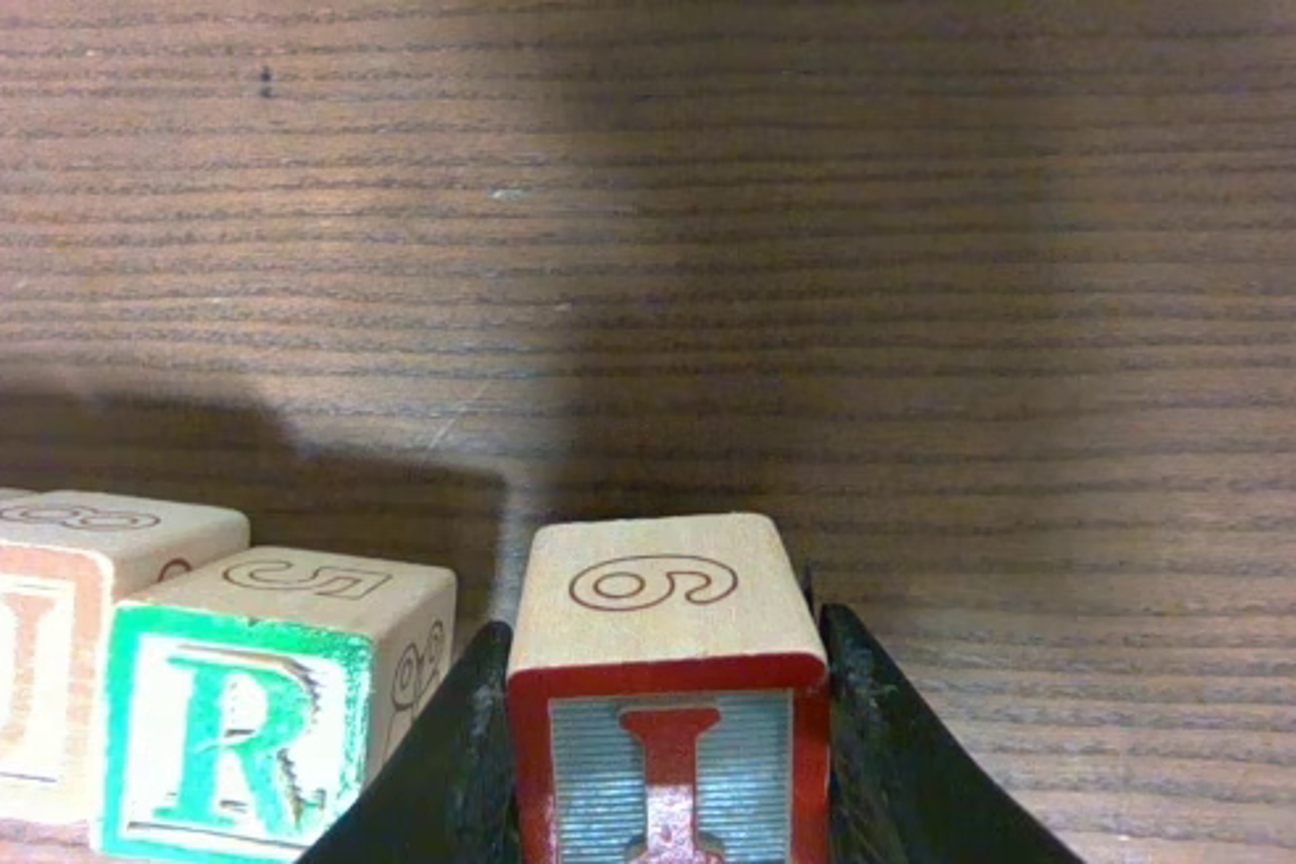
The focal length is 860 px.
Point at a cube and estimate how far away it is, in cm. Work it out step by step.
Pixel: (670, 730)
Endpoints: (509, 688), (825, 688)
Size in the image = 825 - 509 = 316 px
Real size ≈ 2.9 cm
Depth = focal length · real size / size in the image = 860 · 2.9 / 316 = 7.9 cm
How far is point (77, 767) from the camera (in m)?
0.093
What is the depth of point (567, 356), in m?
0.118
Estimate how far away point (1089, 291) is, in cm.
11.4
